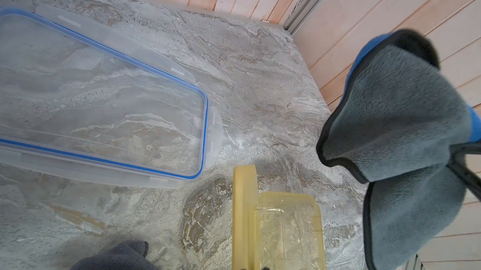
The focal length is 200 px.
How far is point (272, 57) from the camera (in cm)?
49.6
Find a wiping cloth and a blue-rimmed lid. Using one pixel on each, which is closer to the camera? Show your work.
Wiping cloth: pixel (397, 121), depth ~ 18.6 cm
Blue-rimmed lid: pixel (73, 102), depth ~ 22.5 cm
Compare the depths: 18.6 < 22.5
Closer to the camera: wiping cloth
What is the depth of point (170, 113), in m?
0.29
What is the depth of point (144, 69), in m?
0.29
